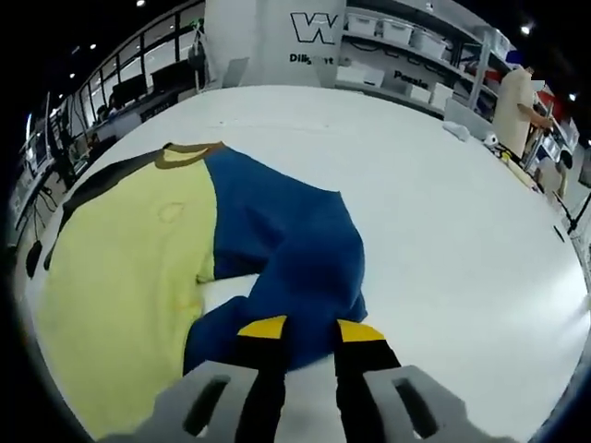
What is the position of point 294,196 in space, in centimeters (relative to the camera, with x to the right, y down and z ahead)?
(-1.2, -3.6, 19.5)

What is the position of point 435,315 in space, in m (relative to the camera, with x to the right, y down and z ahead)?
(0.107, 0.070, 0.125)

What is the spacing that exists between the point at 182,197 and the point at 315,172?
163 mm

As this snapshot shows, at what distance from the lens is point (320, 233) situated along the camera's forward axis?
0.134 metres

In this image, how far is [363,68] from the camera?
4.595 feet

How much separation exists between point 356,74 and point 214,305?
2.057 meters

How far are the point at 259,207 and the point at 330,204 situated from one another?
6.8 centimetres

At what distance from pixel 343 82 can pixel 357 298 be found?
194.0 centimetres

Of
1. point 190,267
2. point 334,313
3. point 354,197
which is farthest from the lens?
point 354,197

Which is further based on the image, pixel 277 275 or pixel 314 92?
pixel 314 92

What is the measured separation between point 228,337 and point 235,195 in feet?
0.460

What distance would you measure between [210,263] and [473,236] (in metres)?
0.297

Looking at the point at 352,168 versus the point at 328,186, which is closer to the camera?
the point at 328,186

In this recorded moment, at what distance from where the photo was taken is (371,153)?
11.25 inches

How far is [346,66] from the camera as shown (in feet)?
4.618

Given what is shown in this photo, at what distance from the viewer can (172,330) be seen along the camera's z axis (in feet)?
0.331

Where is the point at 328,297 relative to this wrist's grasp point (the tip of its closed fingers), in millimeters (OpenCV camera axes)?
(2, -14, -13)

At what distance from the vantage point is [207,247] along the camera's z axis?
0.145m

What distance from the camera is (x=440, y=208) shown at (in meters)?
0.213

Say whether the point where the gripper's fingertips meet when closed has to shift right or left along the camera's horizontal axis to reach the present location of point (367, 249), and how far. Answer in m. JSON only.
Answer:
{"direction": "right", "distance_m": 0.043}

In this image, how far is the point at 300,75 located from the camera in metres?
1.815

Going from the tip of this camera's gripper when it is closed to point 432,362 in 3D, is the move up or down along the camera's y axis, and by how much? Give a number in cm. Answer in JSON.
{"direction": "down", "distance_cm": 4.4}

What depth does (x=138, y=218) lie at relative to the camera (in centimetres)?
16.5

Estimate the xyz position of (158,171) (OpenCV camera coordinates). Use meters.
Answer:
(-0.227, -0.092, 0.225)

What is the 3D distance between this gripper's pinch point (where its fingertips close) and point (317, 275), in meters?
0.029

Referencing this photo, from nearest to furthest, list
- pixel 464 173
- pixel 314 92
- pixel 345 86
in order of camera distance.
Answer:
pixel 464 173, pixel 314 92, pixel 345 86

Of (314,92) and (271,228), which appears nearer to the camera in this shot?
(271,228)
